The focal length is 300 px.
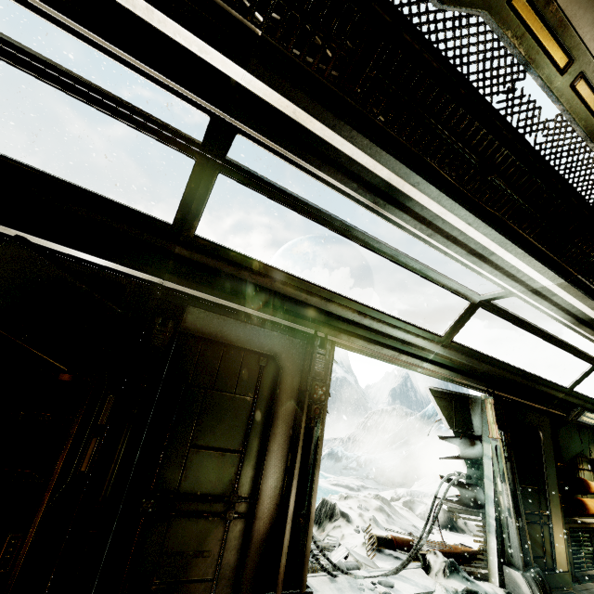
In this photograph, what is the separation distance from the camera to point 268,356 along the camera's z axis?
10.6 feet

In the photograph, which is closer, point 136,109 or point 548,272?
point 136,109

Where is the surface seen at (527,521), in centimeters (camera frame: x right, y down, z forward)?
(369, 359, 476)

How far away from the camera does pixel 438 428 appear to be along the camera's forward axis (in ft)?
60.3

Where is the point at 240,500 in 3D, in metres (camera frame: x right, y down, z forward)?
(-0.52, 1.90, 2.76)

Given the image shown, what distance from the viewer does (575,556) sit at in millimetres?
5309

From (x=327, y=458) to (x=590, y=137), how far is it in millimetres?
19413

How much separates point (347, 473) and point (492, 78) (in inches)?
755

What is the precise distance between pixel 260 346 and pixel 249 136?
1.98 metres

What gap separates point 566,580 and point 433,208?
6551 millimetres

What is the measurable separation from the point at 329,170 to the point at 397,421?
2740cm

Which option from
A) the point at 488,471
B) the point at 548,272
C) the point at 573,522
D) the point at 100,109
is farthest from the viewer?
the point at 573,522

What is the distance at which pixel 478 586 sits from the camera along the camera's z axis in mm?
4070

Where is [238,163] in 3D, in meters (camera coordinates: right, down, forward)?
(-0.48, -1.08, 2.41)

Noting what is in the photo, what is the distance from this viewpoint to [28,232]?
2.35 meters

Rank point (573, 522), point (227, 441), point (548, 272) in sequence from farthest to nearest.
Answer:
point (573, 522) → point (548, 272) → point (227, 441)

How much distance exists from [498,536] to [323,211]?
548 centimetres

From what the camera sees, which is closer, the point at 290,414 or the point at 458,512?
the point at 290,414

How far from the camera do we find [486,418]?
5.00m

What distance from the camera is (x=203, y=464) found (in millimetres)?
2680

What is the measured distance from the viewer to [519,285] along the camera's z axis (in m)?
3.36

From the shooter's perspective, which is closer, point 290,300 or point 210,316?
point 210,316

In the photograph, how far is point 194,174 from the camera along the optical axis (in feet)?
7.93
